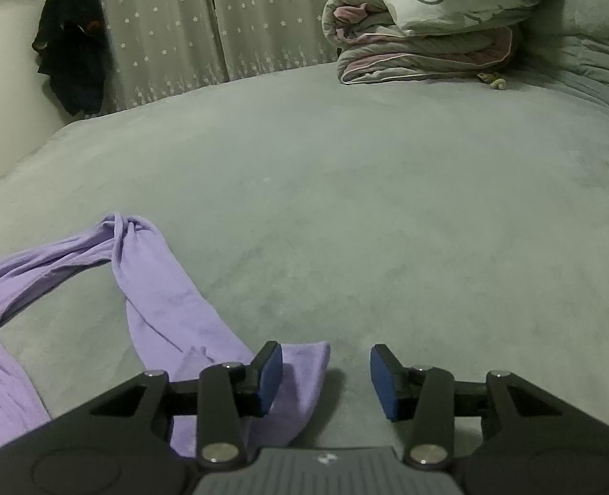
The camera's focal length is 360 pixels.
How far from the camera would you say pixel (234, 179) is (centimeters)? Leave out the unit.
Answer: 38.0
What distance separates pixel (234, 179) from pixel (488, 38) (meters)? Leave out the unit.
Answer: 0.712
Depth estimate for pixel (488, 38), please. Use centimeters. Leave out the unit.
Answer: 65.4
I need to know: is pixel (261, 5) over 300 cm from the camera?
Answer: nope
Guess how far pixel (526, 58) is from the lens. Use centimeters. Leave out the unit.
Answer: 66.1
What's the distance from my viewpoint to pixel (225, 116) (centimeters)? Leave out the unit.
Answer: 69.6
